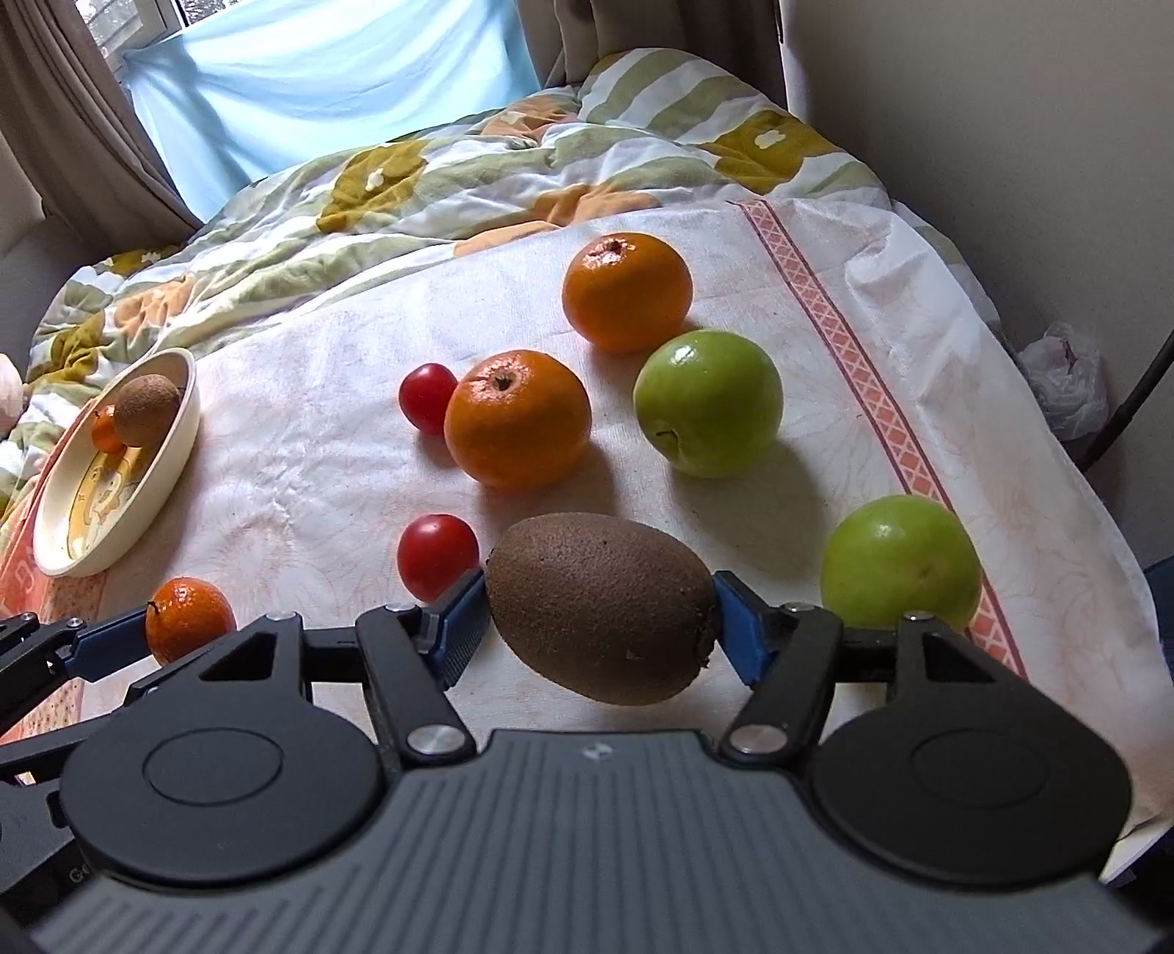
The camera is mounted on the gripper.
To bring the orange @ <519, 412> to the white cloth @ <291, 505>, should the robot move it toward the left or the right side of the image?
left

hey, quick one: if someone slid the orange @ <519, 412> over to the kiwi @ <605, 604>, would it be getting closer to the camera or farther from it?
closer

i need to know: does the kiwi go farther from the camera or closer to the camera when it's moved to the white cloth @ <291, 505>?
farther

Does the orange @ <519, 412> need to move down or up in the image so that it reaches the kiwi?
down

What horizontal direction, left or right, takes the kiwi to the white cloth @ <291, 505> in this picture?
left

